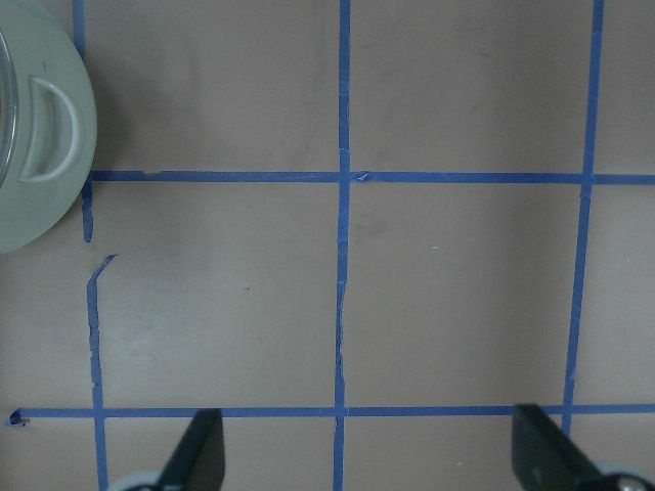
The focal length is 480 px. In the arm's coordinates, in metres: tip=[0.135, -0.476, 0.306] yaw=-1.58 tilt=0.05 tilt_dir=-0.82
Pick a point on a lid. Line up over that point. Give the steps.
Lid: pixel (7, 77)
Where the gripper would land: (333, 283)
Error right in the image ≈ -0.215 m
Error up in the image ≈ 0.163 m
Image right, in the arm's axes = (cos(yaw), sin(yaw)) = (cos(-1.58), sin(-1.58)) = (-0.009, -1.000)
Image up, in the arm's axes = (-sin(yaw), cos(yaw)) = (1.000, -0.009)
Move = error right * image right + error up * image up = -0.215 * (-0.009, -1.000) + 0.163 * (1.000, -0.009) = (0.165, 0.214) m
New position = tip + move = (0.135, -0.476) + (0.165, 0.214) = (0.300, -0.262) m
Distance to move = sqrt(0.165^2 + 0.214^2) = 0.270 m
Lined up already (within 0.02 m)? 0.270 >= 0.02, so no
